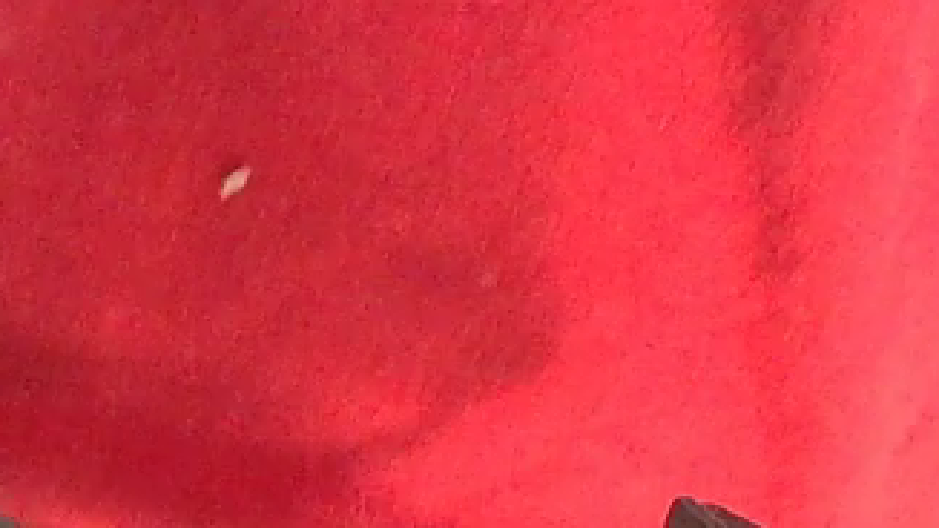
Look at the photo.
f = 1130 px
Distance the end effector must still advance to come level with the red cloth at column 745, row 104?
~5.0 cm
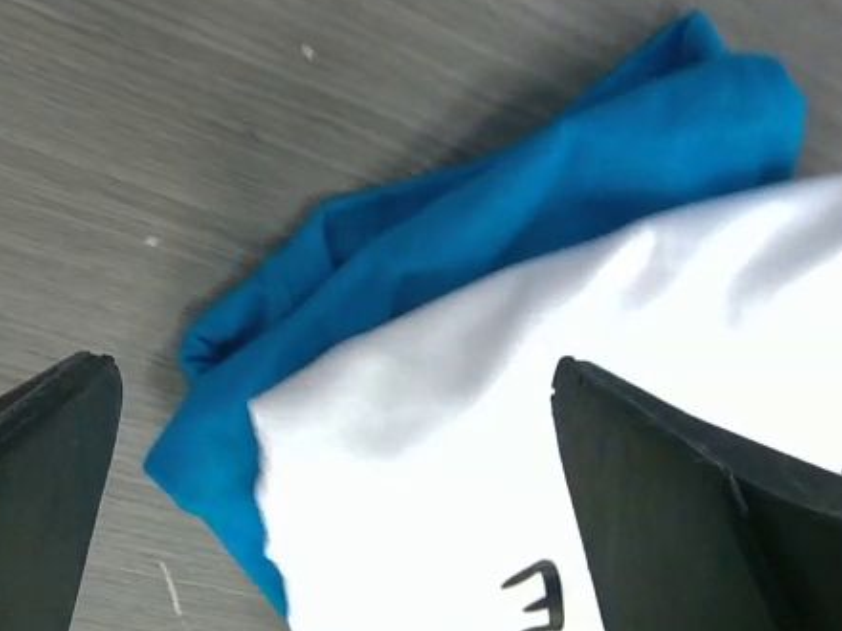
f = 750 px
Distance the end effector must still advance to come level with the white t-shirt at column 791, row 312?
~3.9 cm
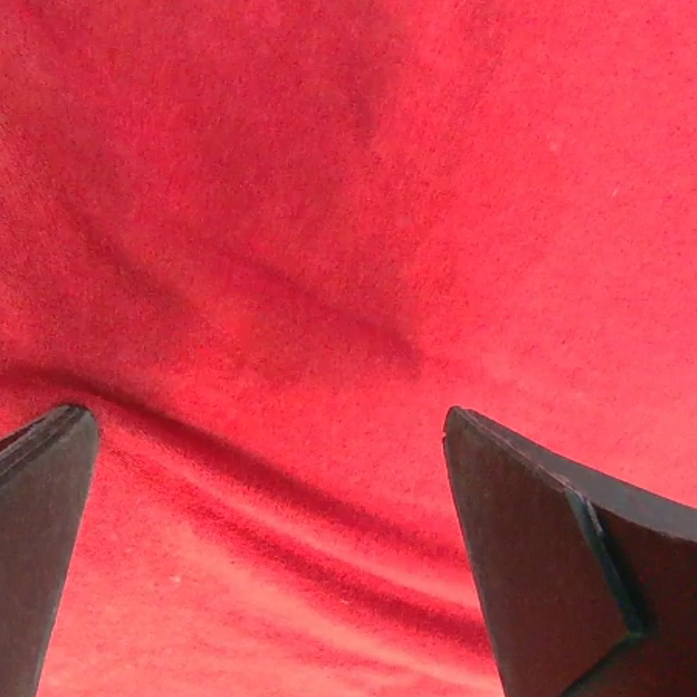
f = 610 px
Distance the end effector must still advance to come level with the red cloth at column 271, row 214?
~3.1 cm
